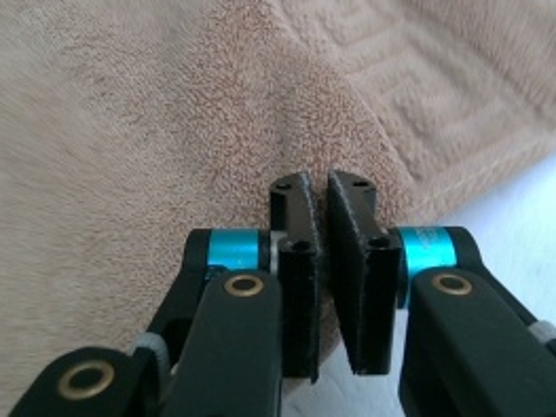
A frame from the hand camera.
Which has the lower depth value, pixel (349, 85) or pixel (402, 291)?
pixel (402, 291)
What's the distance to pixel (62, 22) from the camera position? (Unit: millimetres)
179
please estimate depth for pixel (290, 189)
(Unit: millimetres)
103
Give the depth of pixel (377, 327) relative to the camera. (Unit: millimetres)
82
